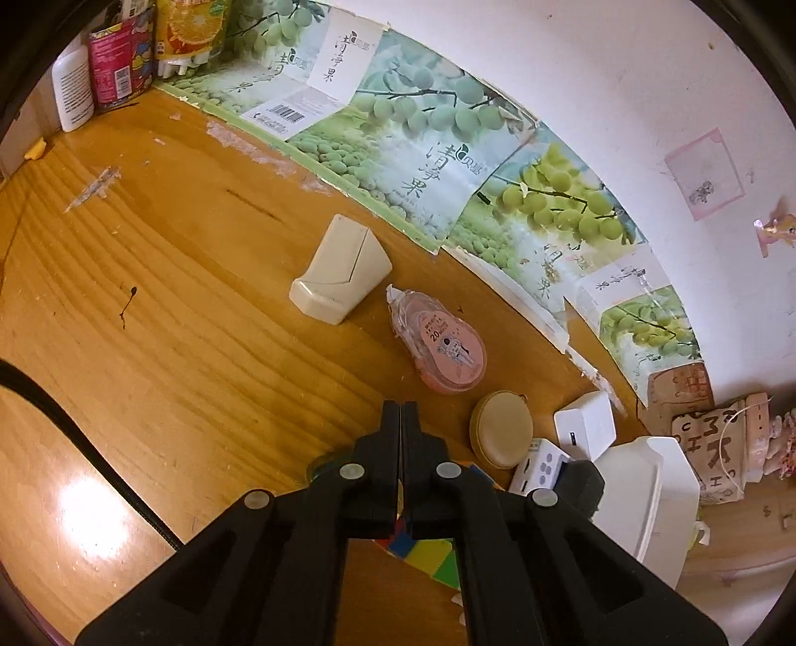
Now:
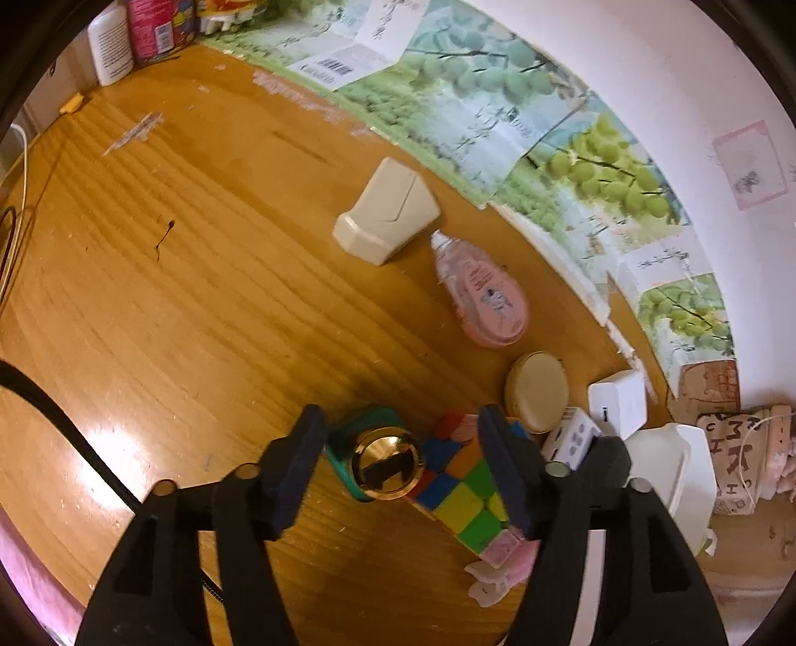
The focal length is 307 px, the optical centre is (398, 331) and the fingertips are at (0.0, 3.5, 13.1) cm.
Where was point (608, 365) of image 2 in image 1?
[572, 390]
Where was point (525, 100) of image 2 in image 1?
[474, 136]
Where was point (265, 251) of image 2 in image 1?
[226, 318]
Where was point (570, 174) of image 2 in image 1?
[522, 206]
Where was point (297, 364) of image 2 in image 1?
[266, 428]
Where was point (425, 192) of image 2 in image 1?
[377, 246]
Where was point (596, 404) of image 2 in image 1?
[563, 430]
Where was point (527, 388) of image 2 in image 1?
[490, 428]
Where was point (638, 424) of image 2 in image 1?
[607, 442]
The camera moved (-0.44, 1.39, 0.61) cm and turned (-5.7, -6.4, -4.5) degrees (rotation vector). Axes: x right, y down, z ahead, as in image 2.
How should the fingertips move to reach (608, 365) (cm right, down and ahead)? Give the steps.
Match in image 1: (572, 390)
Lens distortion: too large to triangulate
Estimated depth ≈ 23.3 cm
Right of the camera ≈ 19.3 cm
Down from the camera ≈ 3.1 cm
Offset = (right, down, depth) - fingertips = (19.3, 3.1, 23.3) - (0.0, 3.5, 13.1) = (19.3, -0.4, 10.2) cm
Between the fingers? no
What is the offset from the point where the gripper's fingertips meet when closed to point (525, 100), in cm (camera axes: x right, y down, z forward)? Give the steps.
Match in image 1: (474, 136)
Lens distortion: too large to triangulate
Estimated depth ≈ 19.4 cm
Right of the camera ≈ 11.0 cm
Down from the camera ≈ -20.3 cm
Offset = (right, down, depth) - fingertips = (11.0, -20.3, 19.4) - (0.0, 3.5, 13.1) = (11.0, -23.8, 6.3) cm
Between the fingers? no
